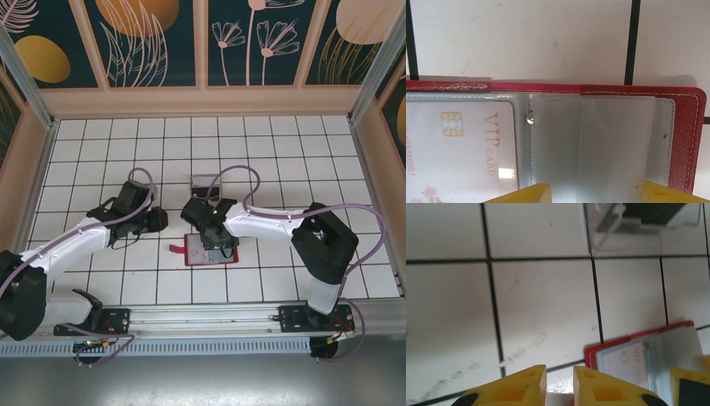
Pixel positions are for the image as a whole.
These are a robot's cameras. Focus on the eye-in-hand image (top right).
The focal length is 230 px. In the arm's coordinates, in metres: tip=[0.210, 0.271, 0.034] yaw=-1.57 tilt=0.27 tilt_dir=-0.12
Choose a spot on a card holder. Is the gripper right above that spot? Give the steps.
Card holder: pixel (685, 144)
Where the gripper would land: (591, 181)
Error right in the picture ≈ 0.046 m
Error up in the picture ≈ 0.014 m
Picture right, in the arm's axes = (cos(yaw), sin(yaw)) = (cos(-1.57), sin(-1.57)) = (0.001, -1.000)
Picture up, in the arm's axes = (-sin(yaw), cos(yaw)) = (1.000, 0.001)
Move = error right · picture right + error up · picture up = 0.046 · (0.001, -1.000) + 0.014 · (1.000, 0.001) = (0.014, -0.046) m
Goal = tip + move = (0.210, 0.271) + (0.014, -0.046) = (0.224, 0.225) m
Distance to move = √(0.014² + (-0.046)²) = 0.048 m
Lined up (within 0.02 m)? 0.048 ≥ 0.02, so no
